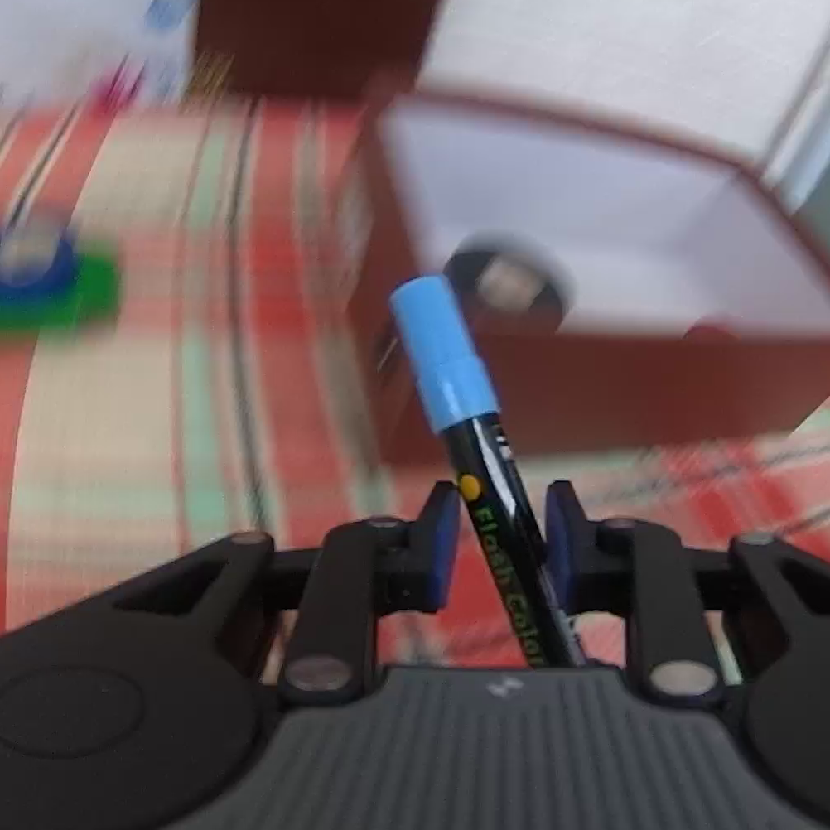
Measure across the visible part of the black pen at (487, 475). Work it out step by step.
True size: about 1.2 cm
Opposite edges: (458, 486), (515, 466)
Apparent size = sqrt((515 - 458)^2 + (486 - 466)^2) = 60 px
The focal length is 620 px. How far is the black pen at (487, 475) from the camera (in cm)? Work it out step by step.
Depth = focal length * true size / apparent size = 620 * 1.2 / 60 = 12.4 cm
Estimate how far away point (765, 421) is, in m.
0.345
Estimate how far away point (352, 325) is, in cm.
31.1
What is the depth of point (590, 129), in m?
0.369
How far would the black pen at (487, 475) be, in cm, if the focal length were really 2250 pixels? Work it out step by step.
Depth = focal length * true size / apparent size = 2250 * 1.2 / 60 = 45.0 cm
